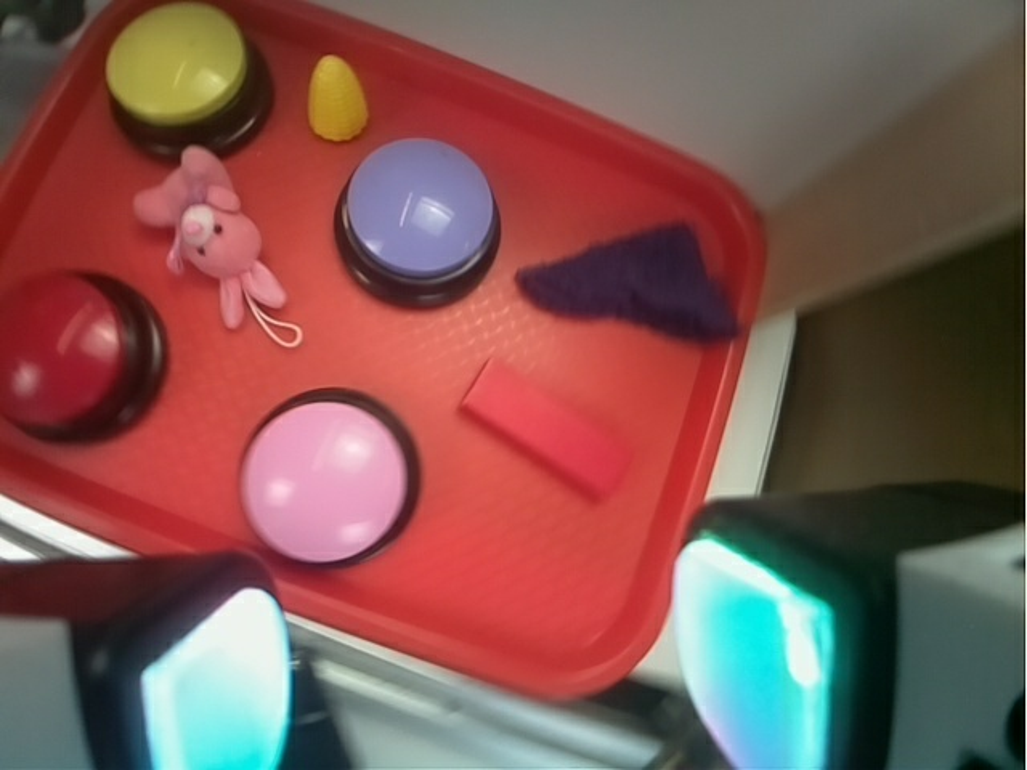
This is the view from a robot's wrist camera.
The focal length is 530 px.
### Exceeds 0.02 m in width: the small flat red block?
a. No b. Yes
b

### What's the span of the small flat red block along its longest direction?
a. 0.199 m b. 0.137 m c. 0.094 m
c

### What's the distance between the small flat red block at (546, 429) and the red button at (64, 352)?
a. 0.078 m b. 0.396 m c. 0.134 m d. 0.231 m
d

